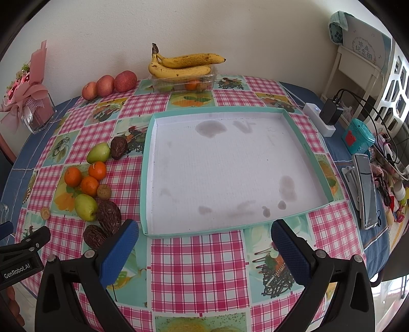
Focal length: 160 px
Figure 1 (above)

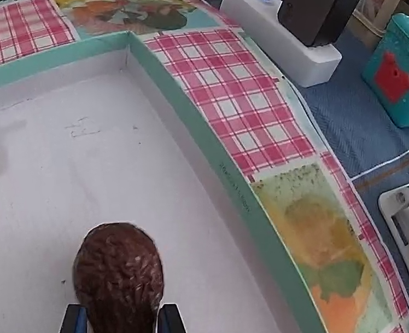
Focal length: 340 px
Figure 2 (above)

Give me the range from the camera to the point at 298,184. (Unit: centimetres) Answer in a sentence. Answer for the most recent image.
Looking through the camera, the point at 298,184 is about 20.4 cm away.
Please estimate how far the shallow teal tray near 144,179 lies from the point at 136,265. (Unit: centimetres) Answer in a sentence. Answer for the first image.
From the shallow teal tray near 144,179 to the point at 136,265 it is 12.2 cm.
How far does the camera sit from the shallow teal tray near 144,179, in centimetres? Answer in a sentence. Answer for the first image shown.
As far as I can tell, the shallow teal tray near 144,179 is 21.4 cm from the camera.
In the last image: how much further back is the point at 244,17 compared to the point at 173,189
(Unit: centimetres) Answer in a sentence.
The depth of the point at 244,17 exceeds that of the point at 173,189 by 10.6 cm.
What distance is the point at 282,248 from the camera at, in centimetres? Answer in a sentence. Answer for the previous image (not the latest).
The distance between the camera and the point at 282,248 comes out to 8.2 cm.
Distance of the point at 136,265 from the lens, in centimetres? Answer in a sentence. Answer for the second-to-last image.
The point at 136,265 is at a depth of 17.1 cm.
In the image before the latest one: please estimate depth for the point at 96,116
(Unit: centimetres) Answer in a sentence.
Along the camera's viewing axis, the point at 96,116 is 34.1 cm out.
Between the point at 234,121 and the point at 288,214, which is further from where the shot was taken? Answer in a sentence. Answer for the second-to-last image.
Of the two, the point at 288,214 and the point at 234,121, the farther is the point at 234,121.
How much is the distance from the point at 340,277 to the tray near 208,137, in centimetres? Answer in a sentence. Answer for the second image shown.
The direct distance between the point at 340,277 and the tray near 208,137 works out to 10.9 cm.
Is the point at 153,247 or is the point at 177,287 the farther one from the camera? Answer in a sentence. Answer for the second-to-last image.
Between the point at 153,247 and the point at 177,287, the one lying at greater depth is the point at 153,247.
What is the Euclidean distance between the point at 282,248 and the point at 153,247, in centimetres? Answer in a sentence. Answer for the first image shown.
The estimated distance from the point at 153,247 to the point at 282,248 is 16.5 cm.
